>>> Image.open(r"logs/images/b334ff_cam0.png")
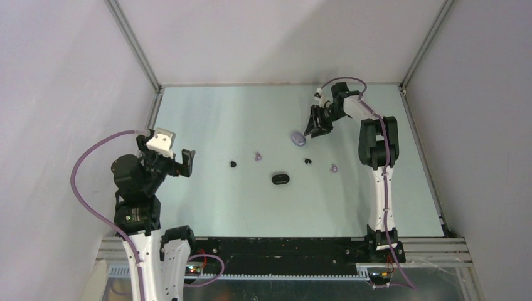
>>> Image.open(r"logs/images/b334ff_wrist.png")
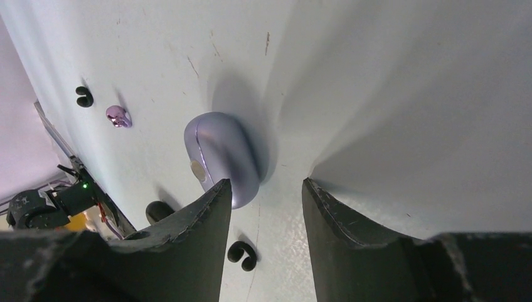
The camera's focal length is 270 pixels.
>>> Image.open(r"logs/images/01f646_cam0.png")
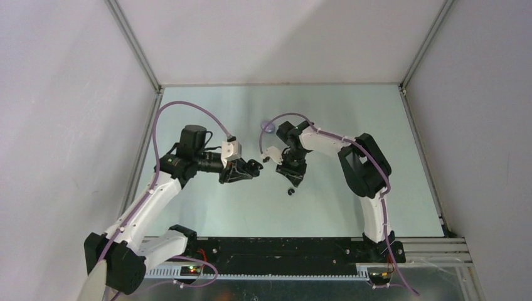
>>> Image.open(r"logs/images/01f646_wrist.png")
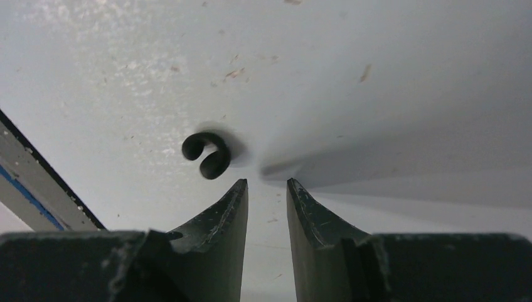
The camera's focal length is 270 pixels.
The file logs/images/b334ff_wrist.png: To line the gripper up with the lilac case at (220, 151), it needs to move 3 cm to the left.
